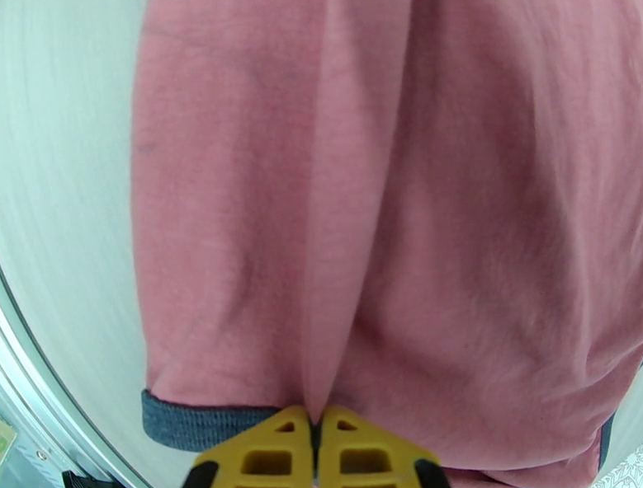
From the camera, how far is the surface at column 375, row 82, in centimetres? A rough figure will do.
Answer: 8 centimetres
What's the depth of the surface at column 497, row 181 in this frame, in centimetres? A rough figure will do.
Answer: 10 centimetres
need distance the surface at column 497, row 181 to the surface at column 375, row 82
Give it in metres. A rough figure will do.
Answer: 0.05 metres
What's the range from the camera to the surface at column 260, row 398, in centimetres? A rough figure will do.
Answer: 10 centimetres
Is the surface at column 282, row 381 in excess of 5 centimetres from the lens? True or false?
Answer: true
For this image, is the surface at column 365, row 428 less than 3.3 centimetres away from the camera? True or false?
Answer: false
